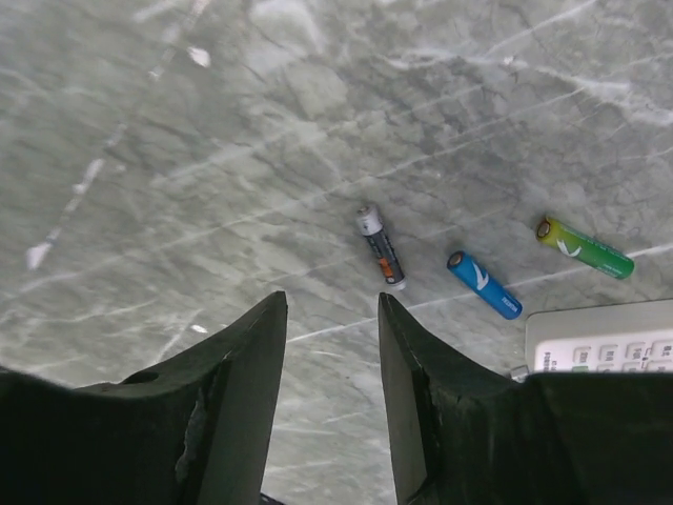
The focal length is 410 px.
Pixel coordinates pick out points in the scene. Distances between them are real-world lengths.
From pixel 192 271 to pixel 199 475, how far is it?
0.487 ft

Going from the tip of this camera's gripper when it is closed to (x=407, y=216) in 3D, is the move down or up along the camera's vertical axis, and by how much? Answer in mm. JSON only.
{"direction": "up", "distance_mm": 33}

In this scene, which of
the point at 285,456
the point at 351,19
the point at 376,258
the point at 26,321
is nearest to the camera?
the point at 351,19

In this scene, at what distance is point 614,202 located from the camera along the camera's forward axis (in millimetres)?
163

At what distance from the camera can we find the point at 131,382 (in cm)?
7.2

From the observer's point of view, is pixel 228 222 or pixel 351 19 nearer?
pixel 351 19

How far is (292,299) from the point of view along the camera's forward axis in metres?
0.209

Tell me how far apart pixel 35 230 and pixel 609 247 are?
262 mm

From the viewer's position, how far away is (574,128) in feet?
0.485

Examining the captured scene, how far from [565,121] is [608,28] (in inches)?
1.18

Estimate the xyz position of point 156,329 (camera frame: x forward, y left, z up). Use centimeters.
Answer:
(23.3, 10.6, -4.5)

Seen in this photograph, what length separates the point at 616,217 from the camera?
0.167 meters

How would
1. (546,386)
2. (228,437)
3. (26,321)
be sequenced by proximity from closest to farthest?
(546,386)
(228,437)
(26,321)

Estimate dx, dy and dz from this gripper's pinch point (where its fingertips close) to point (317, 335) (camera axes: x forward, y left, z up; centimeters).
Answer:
(7.4, 0.9, -2.7)

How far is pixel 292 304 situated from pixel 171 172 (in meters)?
0.085

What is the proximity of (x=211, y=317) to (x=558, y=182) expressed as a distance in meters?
0.178

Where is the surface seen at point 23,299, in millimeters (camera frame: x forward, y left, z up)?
(227, 178, -27)

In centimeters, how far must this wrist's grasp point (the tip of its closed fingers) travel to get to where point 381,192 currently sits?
5.1

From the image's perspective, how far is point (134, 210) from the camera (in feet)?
0.608

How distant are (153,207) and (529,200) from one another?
0.161m

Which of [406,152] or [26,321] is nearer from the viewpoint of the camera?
[406,152]

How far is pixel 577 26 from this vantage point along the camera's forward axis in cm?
12.9

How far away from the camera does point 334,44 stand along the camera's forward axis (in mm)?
138

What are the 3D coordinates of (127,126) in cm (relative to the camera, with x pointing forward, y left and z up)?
(16.2, 8.5, 4.9)

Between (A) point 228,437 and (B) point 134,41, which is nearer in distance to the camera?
(A) point 228,437

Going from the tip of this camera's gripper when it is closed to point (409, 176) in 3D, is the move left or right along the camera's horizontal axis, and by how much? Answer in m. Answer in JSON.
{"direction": "right", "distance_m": 0.031}

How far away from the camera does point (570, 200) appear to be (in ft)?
0.540
